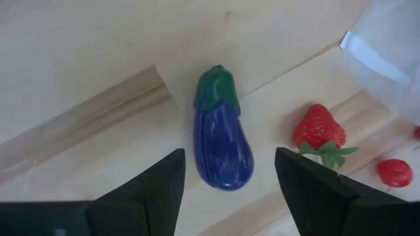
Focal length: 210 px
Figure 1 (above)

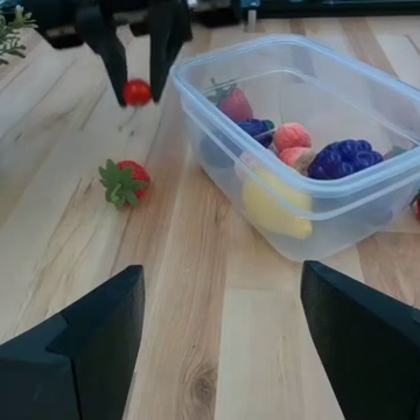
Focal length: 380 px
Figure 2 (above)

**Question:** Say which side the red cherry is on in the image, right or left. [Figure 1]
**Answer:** right

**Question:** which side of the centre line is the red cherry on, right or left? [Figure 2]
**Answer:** left

